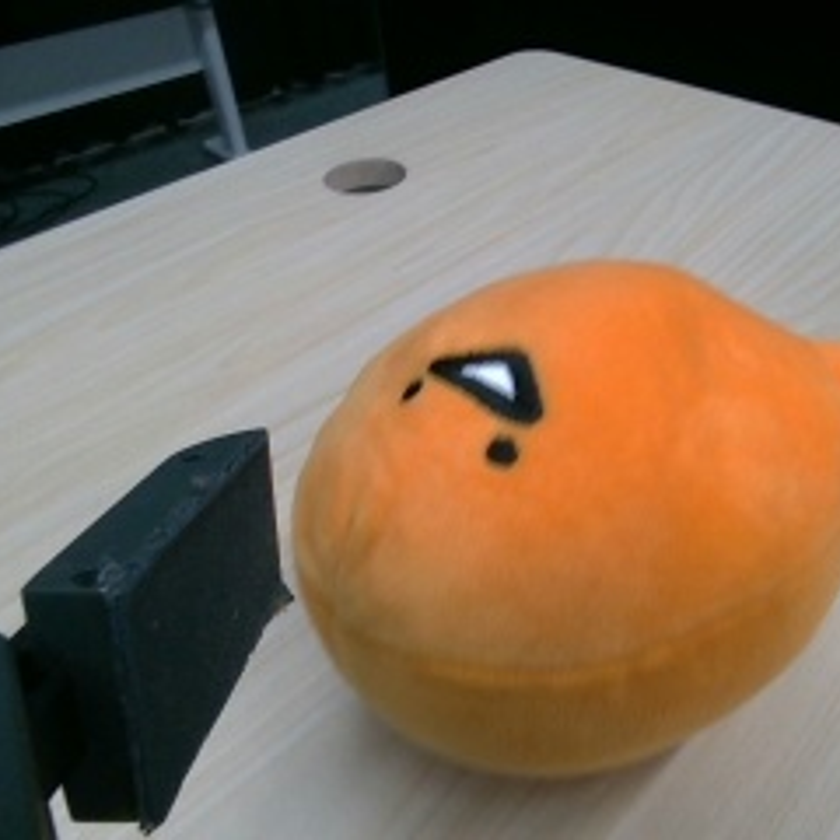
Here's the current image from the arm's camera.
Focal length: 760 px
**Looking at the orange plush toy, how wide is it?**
About 111mm across.

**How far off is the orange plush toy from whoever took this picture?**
137mm from the camera.

